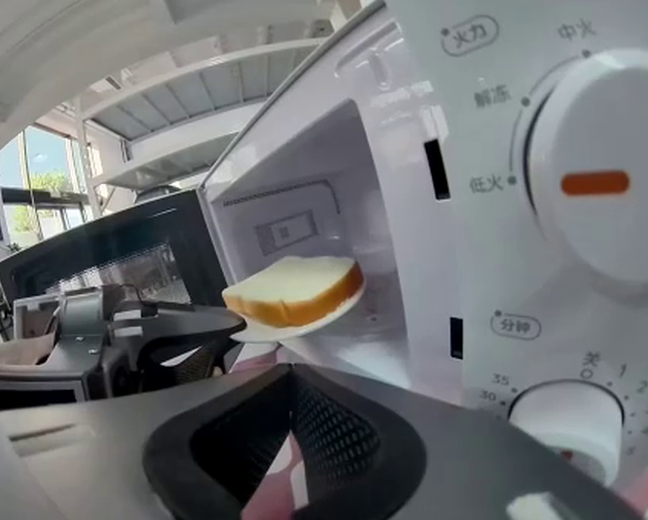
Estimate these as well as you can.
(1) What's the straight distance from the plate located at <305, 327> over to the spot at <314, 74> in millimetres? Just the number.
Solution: 162
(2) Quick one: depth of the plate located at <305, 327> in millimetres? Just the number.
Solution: 167
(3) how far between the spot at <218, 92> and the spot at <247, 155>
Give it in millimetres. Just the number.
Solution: 1538
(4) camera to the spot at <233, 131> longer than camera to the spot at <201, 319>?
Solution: Yes.
